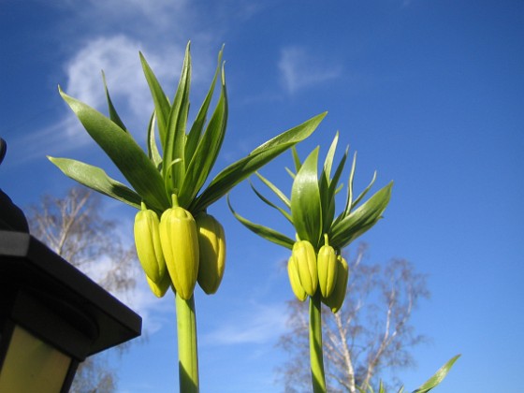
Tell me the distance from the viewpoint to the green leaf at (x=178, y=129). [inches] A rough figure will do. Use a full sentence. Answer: The camera is separated from the green leaf at (x=178, y=129) by 22 inches.
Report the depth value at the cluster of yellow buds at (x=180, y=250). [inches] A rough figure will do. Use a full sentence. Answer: The distance between the lens and the cluster of yellow buds at (x=180, y=250) is 20 inches.
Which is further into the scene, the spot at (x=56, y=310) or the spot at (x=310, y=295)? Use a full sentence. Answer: Ranking the spot at (x=56, y=310) and the spot at (x=310, y=295) by depth, the farther comes out as the spot at (x=310, y=295).
